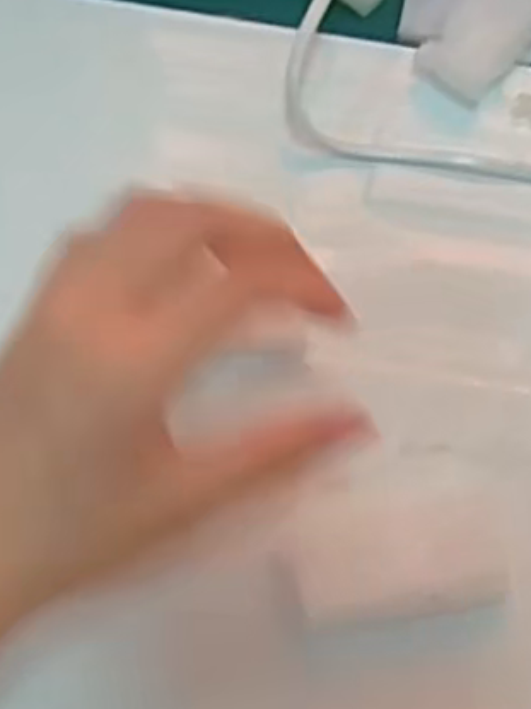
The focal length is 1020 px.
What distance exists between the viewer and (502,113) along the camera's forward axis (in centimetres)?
37.3

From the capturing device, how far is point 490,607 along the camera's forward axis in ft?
0.992

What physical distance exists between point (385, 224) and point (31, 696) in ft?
0.622

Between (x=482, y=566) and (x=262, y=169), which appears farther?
(x=262, y=169)

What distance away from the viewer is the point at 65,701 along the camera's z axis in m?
0.299

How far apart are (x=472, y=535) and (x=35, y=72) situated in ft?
0.775

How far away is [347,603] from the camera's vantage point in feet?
0.969

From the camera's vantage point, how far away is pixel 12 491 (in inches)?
9.10

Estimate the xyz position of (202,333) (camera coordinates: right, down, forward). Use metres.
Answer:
(-0.015, -0.005, 0.242)

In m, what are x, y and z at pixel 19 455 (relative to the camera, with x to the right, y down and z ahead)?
(-0.054, 0.023, 0.231)

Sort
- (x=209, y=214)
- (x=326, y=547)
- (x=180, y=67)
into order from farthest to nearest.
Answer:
(x=180, y=67), (x=326, y=547), (x=209, y=214)

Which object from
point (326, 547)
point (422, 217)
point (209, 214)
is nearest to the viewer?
point (209, 214)

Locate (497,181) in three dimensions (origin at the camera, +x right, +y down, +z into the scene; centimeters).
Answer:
(8.3, -6.1, 36.1)

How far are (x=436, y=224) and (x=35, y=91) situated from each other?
16.0 centimetres

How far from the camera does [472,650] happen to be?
300mm

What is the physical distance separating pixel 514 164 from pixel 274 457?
17.1cm

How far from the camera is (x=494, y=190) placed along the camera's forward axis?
360mm

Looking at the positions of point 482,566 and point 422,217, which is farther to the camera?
point 422,217

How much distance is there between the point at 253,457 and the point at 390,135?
0.560 ft

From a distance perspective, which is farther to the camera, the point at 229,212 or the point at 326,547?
the point at 326,547

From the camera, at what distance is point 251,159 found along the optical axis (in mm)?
372

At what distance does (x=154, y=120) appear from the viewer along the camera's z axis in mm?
395

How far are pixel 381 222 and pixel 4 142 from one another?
5.65 inches
